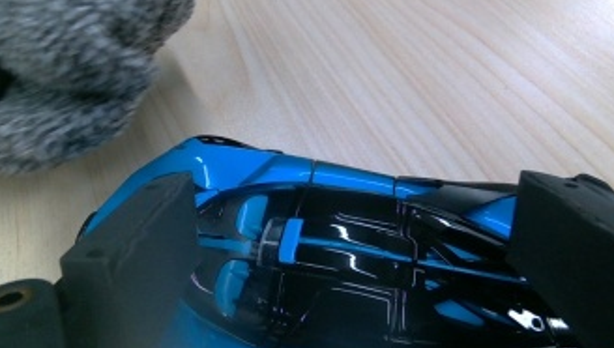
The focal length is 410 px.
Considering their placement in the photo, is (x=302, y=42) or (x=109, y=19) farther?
(x=302, y=42)

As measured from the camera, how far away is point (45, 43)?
0.10 metres

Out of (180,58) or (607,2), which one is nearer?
(180,58)

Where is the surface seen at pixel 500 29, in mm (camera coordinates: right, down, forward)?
(95, -71, 195)

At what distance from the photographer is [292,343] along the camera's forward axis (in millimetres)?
83

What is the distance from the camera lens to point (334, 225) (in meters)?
0.09

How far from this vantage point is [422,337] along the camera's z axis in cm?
8.2

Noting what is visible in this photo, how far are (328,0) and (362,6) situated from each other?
18 mm

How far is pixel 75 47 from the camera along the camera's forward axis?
99 millimetres

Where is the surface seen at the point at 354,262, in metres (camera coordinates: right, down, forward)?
(0.010, 0.019, 0.088)

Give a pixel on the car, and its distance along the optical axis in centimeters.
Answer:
[343, 229], 9.3 centimeters

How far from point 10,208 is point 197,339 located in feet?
0.32

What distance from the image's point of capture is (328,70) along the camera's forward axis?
0.587 ft

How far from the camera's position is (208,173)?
101mm

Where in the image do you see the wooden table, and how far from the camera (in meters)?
(485,60), 0.182 meters

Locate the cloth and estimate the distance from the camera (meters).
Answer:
(42,51), 0.098 meters

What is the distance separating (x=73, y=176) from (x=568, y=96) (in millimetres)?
200

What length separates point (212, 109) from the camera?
0.545 ft

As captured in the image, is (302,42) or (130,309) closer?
(130,309)

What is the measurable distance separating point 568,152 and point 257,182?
0.12 metres
